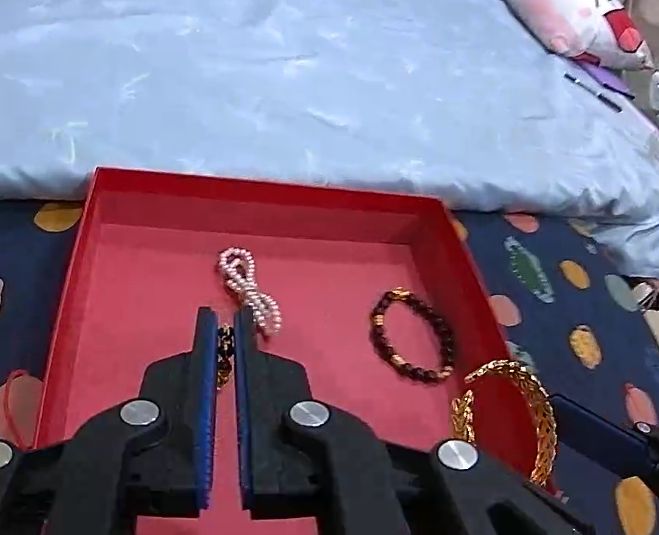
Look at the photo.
Which is closer: the point at x=406, y=130, the point at x=561, y=56?
(A) the point at x=561, y=56
(B) the point at x=406, y=130
B
Compute the depth of the point at x=438, y=280 in camera coordinates.
(A) 186 mm
(B) 334 mm
B
Which of the point at x=148, y=451 and the point at x=485, y=433 is at the front, depth-wise?
(A) the point at x=148, y=451
(B) the point at x=485, y=433
A
